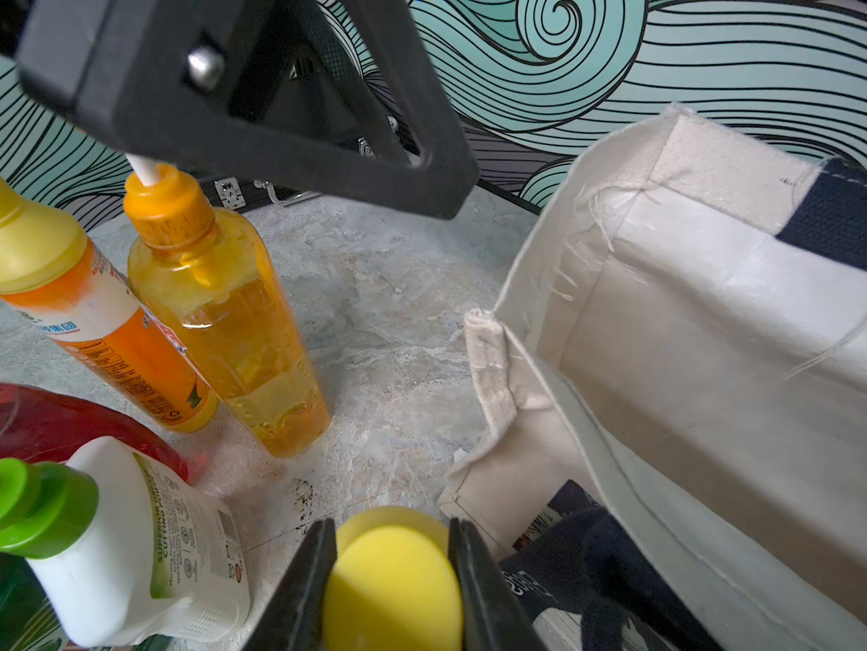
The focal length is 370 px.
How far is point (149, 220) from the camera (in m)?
0.169
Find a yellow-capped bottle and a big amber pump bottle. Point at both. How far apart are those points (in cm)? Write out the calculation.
Yellow-capped bottle: at (32, 255), depth ≈ 18.9 cm
Big amber pump bottle: at (198, 265), depth ≈ 18.8 cm
Gap in the image plane ≈ 8.5 cm
Depth gap = 18.9 − 18.8 = 0.1 cm
Total distance = √(gap in the image plane² + depth gap²) = √(8.5² + 0.1²) = 8.5 cm
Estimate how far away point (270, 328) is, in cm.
21.7
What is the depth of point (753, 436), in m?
0.205
